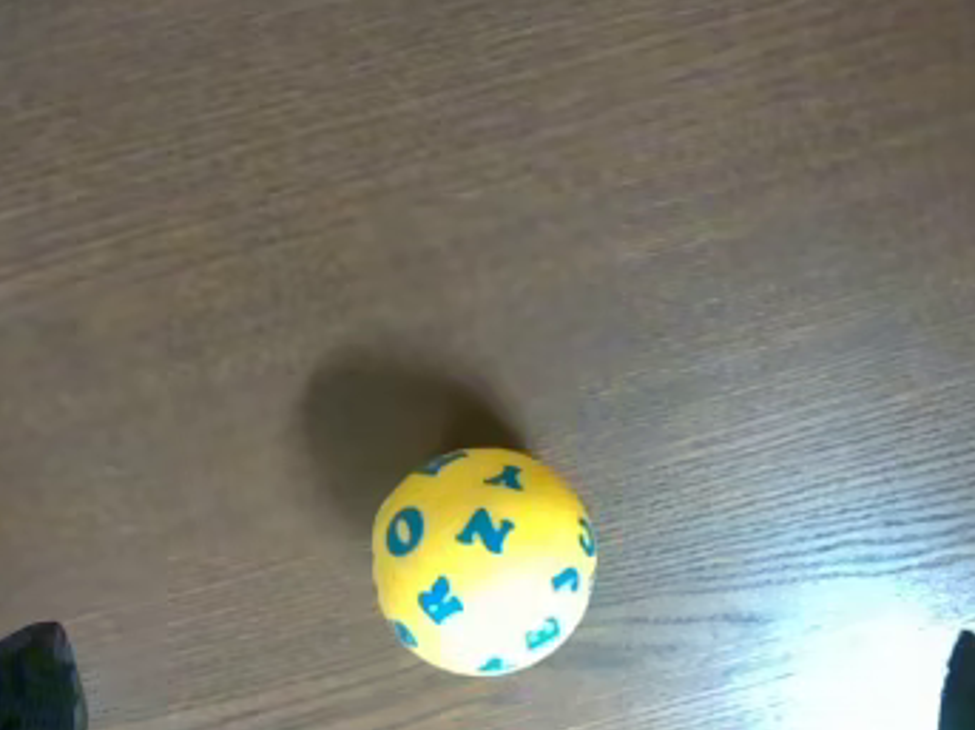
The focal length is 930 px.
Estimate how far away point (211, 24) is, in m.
0.283
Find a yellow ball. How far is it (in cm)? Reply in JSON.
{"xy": [484, 535], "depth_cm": 24.7}
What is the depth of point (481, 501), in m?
0.251
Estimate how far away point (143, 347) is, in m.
0.293
